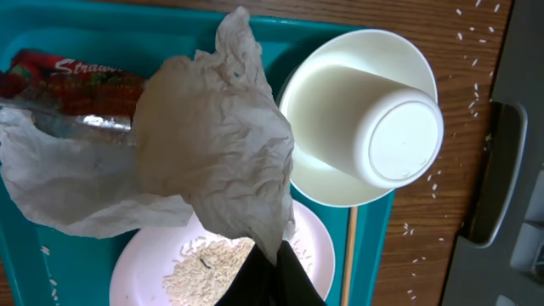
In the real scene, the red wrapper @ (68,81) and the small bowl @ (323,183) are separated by 163 mm, point to point.
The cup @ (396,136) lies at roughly 144 mm from the camera.
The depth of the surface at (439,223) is 304 mm.
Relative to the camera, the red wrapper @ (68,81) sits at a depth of 149 mm.
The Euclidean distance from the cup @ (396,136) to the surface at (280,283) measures 110 mm.
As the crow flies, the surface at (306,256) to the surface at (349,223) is 52 mm.
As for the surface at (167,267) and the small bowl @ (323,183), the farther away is the surface at (167,267).
